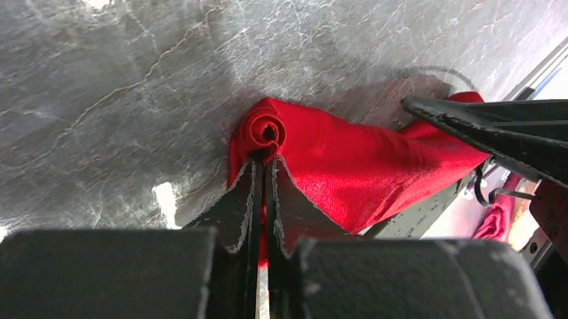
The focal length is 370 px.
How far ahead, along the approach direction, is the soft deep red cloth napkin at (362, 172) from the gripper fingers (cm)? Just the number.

1.6

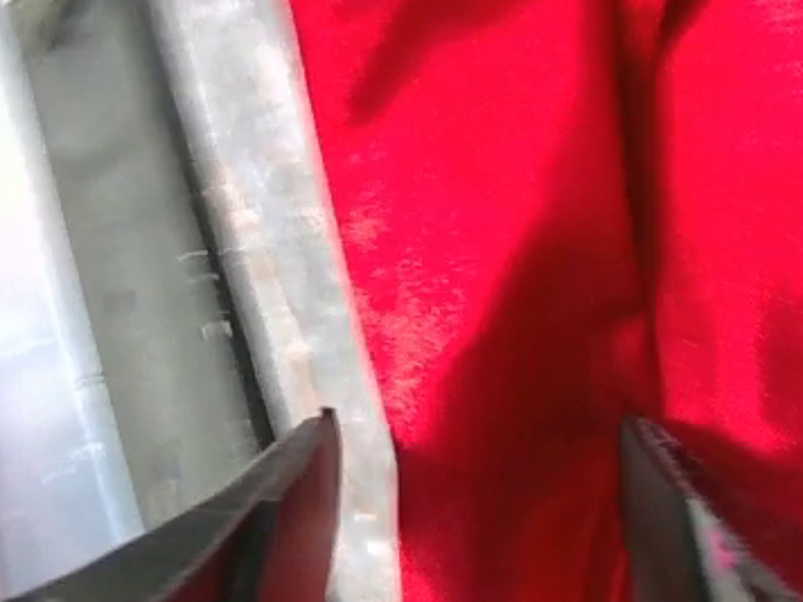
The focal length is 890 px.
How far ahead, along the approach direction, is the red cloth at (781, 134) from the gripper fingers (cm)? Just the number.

2.2

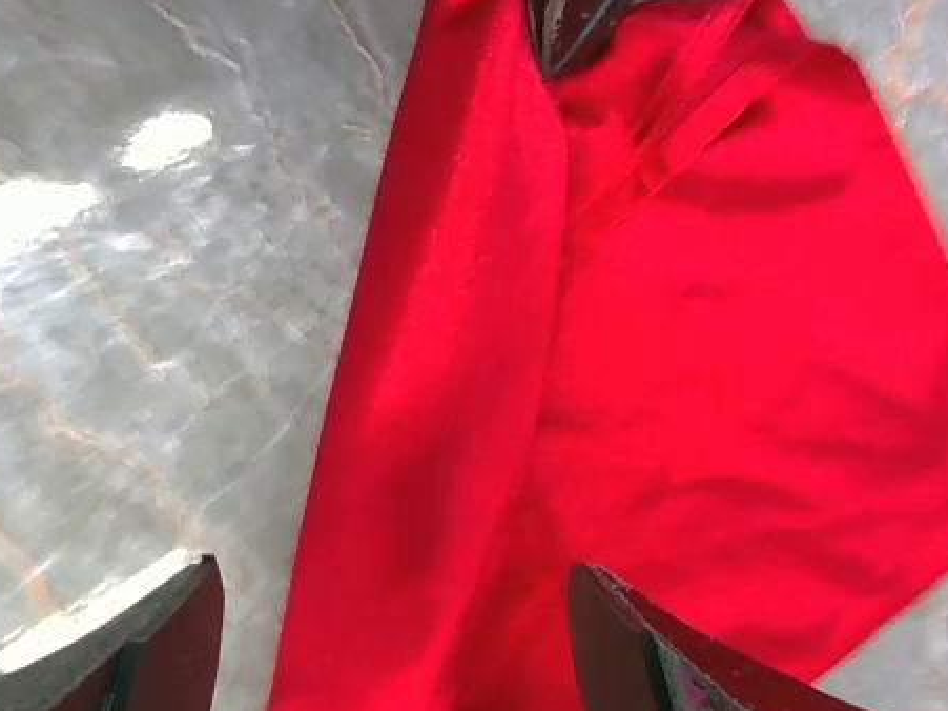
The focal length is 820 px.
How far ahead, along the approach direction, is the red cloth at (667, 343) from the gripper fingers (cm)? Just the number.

9.9

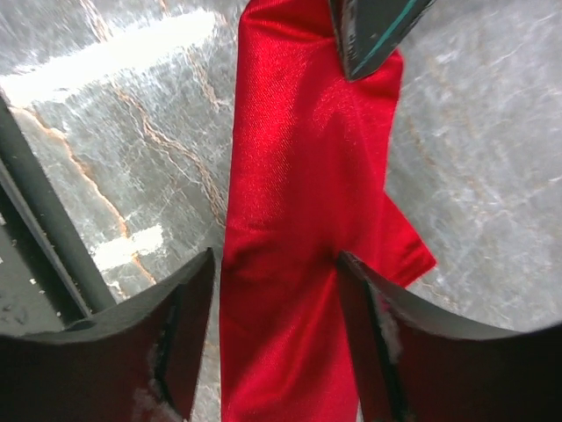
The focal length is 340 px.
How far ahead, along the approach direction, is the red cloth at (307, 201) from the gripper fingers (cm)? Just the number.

1.2

